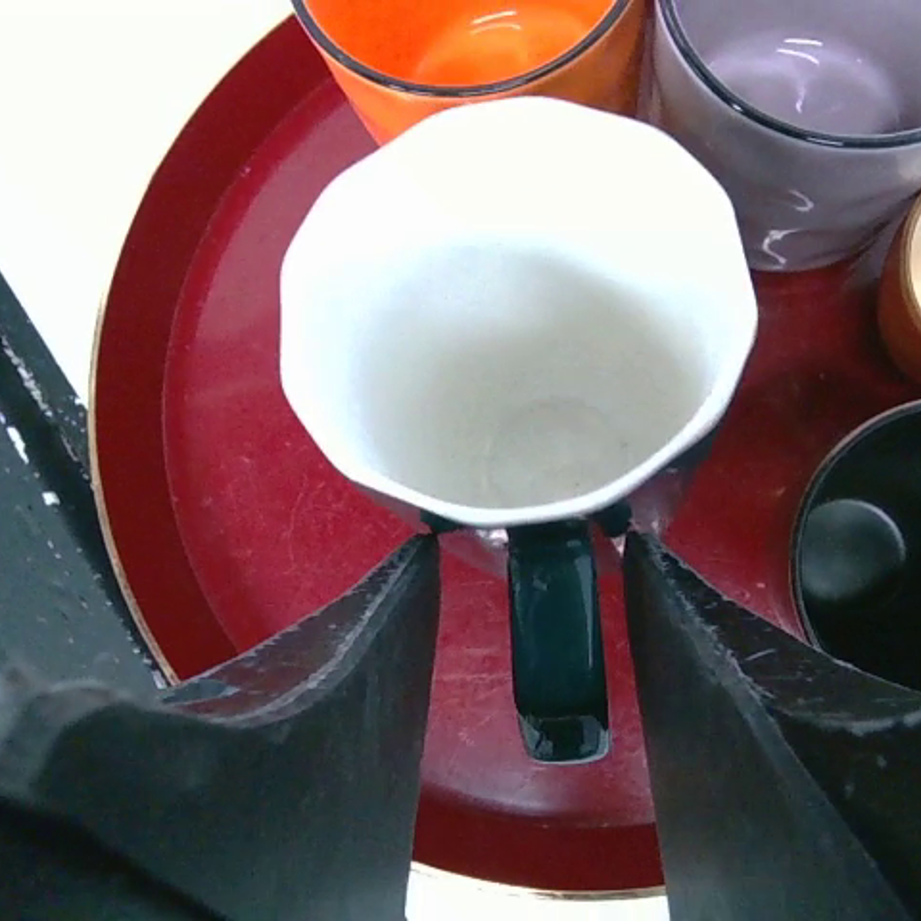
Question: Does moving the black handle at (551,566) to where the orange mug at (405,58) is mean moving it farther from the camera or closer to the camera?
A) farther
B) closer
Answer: A

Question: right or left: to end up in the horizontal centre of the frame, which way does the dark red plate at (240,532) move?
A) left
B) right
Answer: B

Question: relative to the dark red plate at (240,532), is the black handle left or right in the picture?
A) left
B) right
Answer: B

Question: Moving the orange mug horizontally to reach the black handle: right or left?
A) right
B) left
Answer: A

